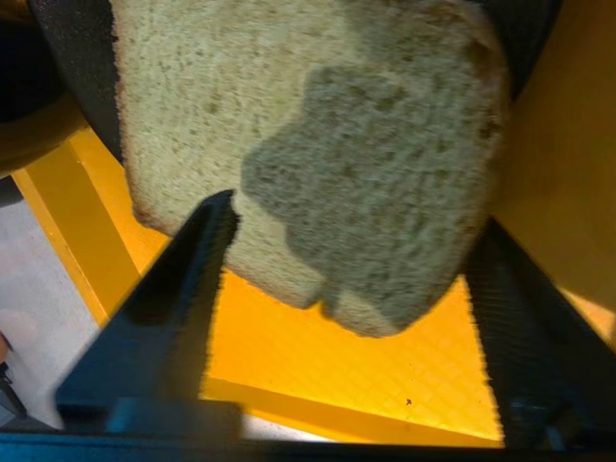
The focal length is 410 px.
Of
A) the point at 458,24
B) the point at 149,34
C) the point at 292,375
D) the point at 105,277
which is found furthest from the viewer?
the point at 105,277

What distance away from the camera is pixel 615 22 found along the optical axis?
96mm

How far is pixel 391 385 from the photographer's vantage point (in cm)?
18.9

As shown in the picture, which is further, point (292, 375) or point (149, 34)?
point (292, 375)

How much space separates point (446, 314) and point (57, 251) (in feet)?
0.790

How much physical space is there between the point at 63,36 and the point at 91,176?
0.104 m

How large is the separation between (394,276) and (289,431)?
185 millimetres

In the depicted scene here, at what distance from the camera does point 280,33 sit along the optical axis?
4.12 inches

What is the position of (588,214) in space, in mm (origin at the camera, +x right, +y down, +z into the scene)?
(79, -5, 117)

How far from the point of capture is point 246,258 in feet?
0.472

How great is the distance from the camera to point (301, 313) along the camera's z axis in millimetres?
200

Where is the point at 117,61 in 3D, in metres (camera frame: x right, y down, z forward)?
(-0.066, -0.059, 0.142)

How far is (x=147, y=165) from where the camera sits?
0.494 feet

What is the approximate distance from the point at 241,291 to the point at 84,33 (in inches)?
5.35

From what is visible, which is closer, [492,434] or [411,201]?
[411,201]

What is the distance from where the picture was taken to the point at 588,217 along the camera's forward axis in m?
0.117

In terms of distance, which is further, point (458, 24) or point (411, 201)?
point (411, 201)

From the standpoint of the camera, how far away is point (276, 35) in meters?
0.106

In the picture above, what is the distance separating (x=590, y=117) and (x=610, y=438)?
0.262 feet

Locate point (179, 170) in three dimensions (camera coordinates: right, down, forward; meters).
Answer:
(-0.045, -0.021, 0.143)

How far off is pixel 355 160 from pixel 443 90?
0.027 m

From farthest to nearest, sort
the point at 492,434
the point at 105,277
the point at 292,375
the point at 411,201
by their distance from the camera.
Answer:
the point at 105,277
the point at 292,375
the point at 492,434
the point at 411,201

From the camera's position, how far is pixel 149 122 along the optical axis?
143mm
